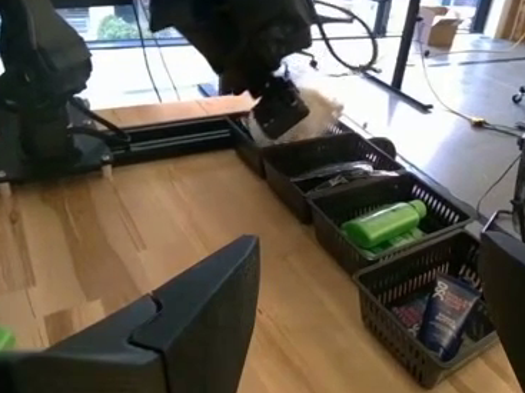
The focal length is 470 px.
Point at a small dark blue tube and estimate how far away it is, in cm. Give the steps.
Pixel: (454, 299)
Opposite edges: (427, 311), (464, 325)
Span in pixels = sqrt((464 - 427)^2 + (325 - 311)^2) = 40 px
True span ≈ 3.4 cm
Depth = focal length * true span / span in pixels = 470 * 3.4 / 40 = 40.0 cm
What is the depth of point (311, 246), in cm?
51.4
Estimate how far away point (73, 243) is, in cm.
46.5
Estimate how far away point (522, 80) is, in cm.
418.7
